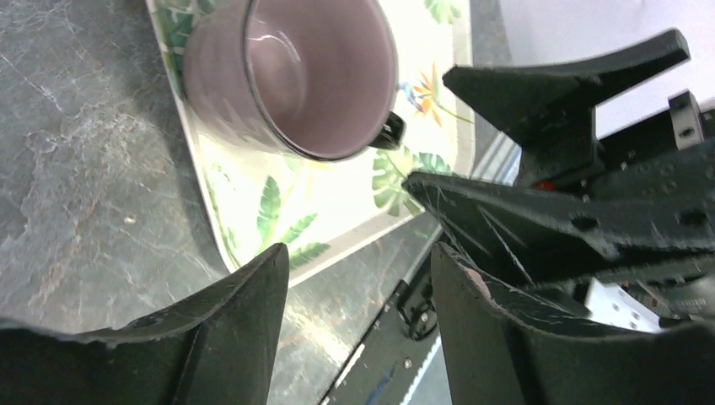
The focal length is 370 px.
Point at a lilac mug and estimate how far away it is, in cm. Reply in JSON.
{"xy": [291, 59], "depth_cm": 24.4}
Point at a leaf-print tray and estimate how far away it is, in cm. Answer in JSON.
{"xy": [321, 207], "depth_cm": 28.7}
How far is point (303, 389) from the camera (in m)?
0.306
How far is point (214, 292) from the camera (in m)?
0.094
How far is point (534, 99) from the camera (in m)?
0.220
